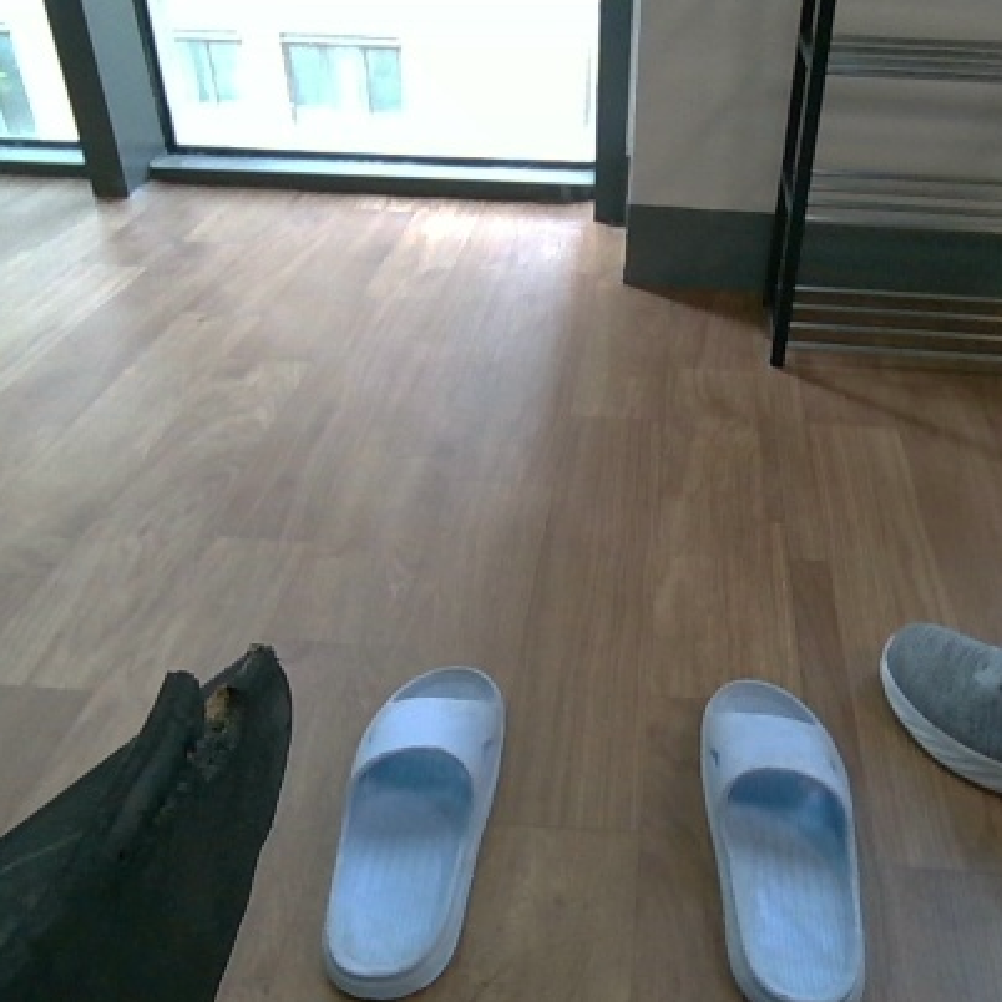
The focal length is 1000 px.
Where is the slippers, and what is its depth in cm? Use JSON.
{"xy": [415, 818], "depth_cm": 64.6}
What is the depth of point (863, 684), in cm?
76.8
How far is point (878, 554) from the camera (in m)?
0.898
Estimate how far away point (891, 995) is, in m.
0.574
